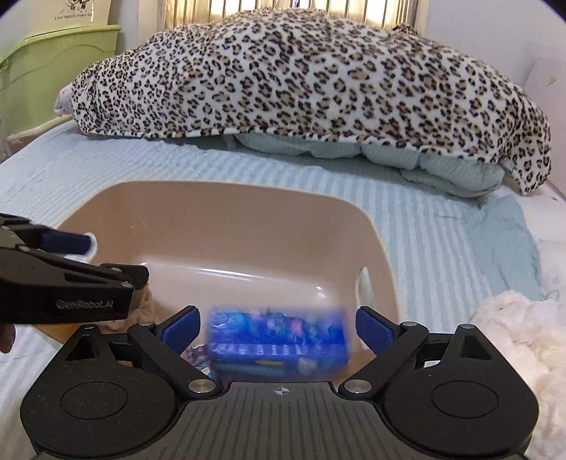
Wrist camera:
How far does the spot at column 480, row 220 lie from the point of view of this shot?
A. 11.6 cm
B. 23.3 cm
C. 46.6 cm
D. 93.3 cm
C. 46.6 cm
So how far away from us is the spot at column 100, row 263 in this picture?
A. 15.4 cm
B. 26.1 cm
B. 26.1 cm
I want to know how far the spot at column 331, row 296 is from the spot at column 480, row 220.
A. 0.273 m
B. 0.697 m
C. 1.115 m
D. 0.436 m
D. 0.436 m
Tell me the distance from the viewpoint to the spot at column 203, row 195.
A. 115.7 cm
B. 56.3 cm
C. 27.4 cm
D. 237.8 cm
C. 27.4 cm
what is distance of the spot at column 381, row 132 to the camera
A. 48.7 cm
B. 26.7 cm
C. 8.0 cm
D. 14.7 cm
A. 48.7 cm
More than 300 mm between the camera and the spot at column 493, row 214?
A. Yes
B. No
A. Yes
